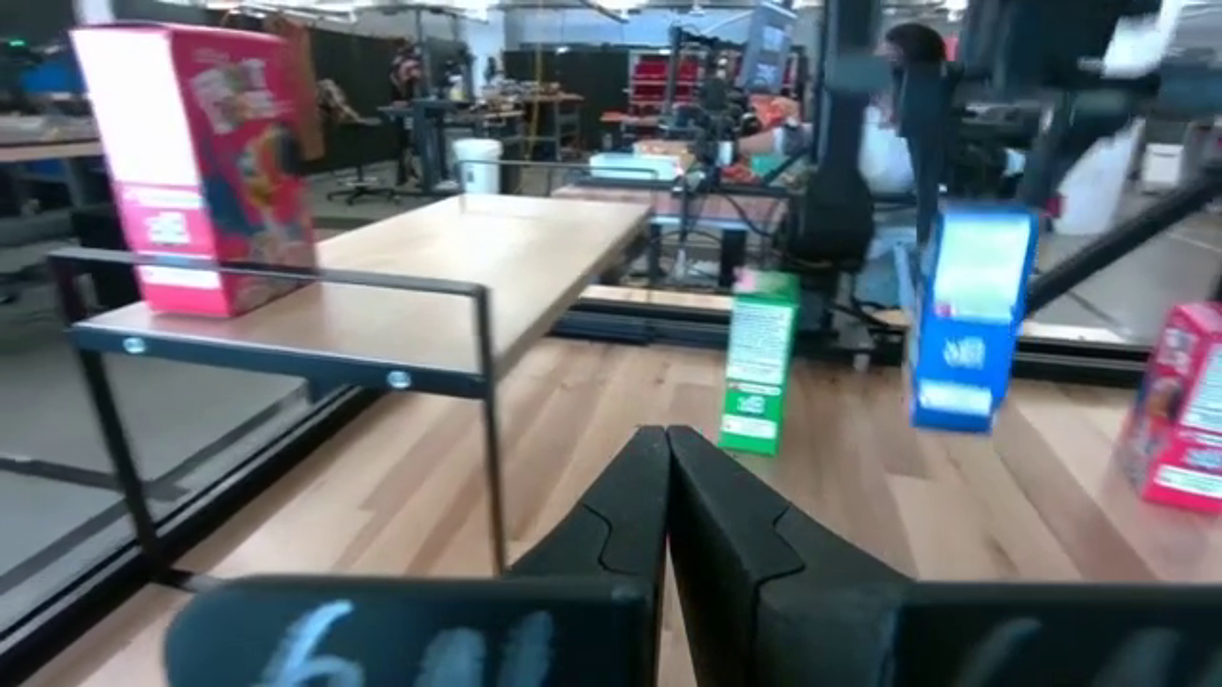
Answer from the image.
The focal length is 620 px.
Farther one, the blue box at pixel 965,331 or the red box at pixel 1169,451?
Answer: It would be the red box.
